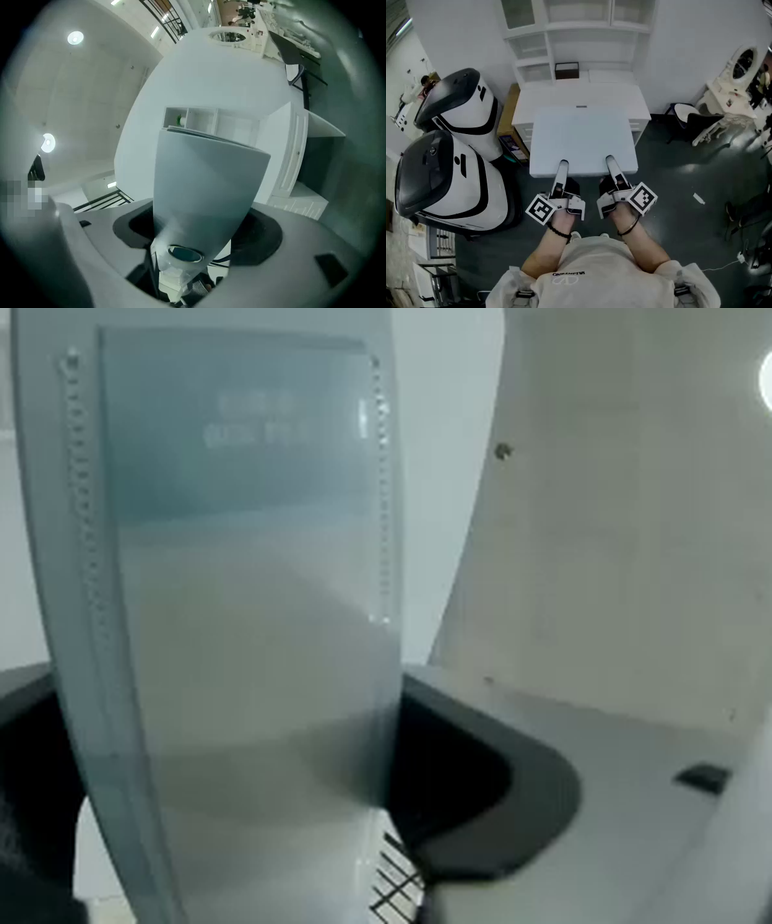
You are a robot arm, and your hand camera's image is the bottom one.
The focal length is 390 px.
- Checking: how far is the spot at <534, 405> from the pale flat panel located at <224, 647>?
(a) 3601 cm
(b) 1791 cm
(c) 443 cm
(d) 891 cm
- (c)
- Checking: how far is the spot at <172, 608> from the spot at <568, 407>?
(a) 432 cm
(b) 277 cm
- (a)
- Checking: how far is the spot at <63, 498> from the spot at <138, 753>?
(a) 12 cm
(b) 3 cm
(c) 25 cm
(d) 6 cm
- (d)
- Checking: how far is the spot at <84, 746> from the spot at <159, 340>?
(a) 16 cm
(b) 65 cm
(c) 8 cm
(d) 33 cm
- (c)
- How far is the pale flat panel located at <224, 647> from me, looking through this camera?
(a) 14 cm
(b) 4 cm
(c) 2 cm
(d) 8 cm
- (d)
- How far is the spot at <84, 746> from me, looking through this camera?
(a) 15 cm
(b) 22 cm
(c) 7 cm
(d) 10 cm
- (c)
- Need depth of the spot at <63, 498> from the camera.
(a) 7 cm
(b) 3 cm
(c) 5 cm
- (c)
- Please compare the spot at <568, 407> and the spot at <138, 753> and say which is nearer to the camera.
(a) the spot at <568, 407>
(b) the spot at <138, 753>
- (b)
